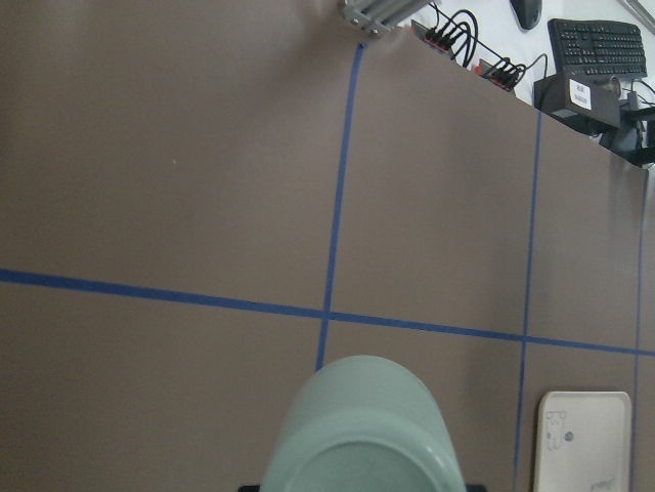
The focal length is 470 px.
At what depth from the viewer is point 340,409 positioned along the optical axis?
0.468 ft

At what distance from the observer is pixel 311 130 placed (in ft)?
1.84

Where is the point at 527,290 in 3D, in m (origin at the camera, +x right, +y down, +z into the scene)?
(0.325, 0.069, 0.772)

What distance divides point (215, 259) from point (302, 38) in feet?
0.93

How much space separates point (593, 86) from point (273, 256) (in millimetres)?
875

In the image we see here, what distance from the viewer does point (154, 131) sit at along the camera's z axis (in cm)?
46.1

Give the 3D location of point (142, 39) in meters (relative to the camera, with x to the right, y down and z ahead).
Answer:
(-0.179, -0.202, 0.461)

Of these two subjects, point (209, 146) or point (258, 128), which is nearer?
point (209, 146)

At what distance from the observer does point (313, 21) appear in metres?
0.57

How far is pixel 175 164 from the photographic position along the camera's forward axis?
470 millimetres

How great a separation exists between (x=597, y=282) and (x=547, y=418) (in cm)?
28.7

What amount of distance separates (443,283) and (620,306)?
0.50m

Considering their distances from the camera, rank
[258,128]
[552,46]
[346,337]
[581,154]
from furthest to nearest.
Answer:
[552,46] → [581,154] → [346,337] → [258,128]

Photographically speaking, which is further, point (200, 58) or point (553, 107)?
point (553, 107)

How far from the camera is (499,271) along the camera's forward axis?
0.74m

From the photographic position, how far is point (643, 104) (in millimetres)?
1212

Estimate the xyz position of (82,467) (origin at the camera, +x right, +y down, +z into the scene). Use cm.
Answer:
(-21.2, 19.0, 40.9)

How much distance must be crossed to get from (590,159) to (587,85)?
0.678 feet

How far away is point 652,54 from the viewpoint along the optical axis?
1323 mm

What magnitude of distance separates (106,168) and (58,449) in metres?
0.25

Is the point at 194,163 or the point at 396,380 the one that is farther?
the point at 194,163

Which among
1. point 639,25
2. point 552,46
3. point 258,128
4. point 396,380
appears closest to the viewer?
point 396,380

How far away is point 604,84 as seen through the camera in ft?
3.59
